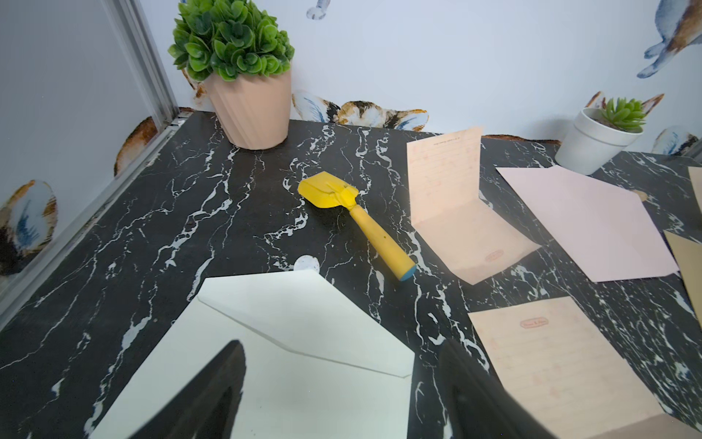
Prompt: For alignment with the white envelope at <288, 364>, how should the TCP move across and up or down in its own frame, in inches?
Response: 1.9 inches left, 4.6 inches down.

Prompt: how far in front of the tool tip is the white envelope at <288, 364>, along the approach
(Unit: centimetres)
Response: Around 7.4 centimetres.

